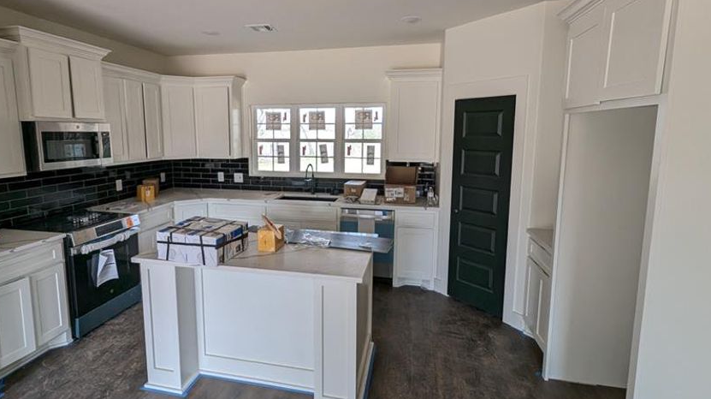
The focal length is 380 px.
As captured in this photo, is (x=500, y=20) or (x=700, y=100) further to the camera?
(x=500, y=20)

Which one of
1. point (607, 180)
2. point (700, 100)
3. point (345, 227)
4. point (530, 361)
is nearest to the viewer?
point (700, 100)

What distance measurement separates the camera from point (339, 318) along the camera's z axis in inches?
84.7

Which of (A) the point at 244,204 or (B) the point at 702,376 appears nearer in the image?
(B) the point at 702,376

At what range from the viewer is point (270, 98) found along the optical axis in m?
4.69

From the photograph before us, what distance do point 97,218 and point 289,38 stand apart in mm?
2579

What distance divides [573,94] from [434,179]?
2.24 meters

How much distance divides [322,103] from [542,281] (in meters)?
3.05

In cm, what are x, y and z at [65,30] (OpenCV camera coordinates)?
(-277, -161, 328)

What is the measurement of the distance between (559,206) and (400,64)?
2.60 metres

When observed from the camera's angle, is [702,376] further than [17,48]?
No

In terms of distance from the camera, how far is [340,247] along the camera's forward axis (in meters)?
2.74

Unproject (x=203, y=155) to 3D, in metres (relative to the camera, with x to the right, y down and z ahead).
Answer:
(-1.94, -0.56, 4.57)

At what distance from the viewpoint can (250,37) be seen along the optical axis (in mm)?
3820

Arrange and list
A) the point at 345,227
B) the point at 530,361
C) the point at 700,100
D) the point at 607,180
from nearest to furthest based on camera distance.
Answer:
the point at 700,100 → the point at 607,180 → the point at 530,361 → the point at 345,227

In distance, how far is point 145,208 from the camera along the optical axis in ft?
12.2

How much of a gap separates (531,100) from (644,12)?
1.40m

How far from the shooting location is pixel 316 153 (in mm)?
4774

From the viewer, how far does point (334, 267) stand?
2.18 meters

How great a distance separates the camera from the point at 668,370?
1.77 m

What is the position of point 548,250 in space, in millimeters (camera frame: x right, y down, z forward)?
(1353, 352, 2804)

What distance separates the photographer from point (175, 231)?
221 centimetres

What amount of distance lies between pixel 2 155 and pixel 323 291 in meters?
2.55
